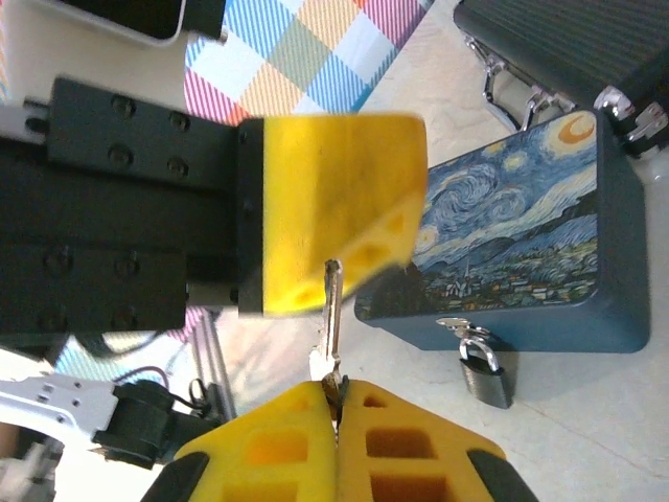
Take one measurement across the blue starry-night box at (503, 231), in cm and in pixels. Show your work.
Real size ≈ 13.2 cm
Endpoints: (502, 338), (505, 139)
Size in the image = √((505 − 502)² + (338 − 139)²) = 199 px
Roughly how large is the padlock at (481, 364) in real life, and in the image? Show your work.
Real size ≈ 5.3 cm
Endpoints: (470, 331), (495, 406)
Size in the image = √((495 − 470)² + (406 − 331)²) = 79 px
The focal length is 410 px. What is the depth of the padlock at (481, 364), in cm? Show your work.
Depth = focal length × real size ÷ size in the image = 410 × 5.3 ÷ 79 = 27.5 cm
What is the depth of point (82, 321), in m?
0.102
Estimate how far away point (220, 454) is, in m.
0.062
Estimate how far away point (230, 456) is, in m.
0.062
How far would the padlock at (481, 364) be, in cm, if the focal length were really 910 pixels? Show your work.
Depth = focal length × real size ÷ size in the image = 910 × 5.3 ÷ 79 = 61.1 cm
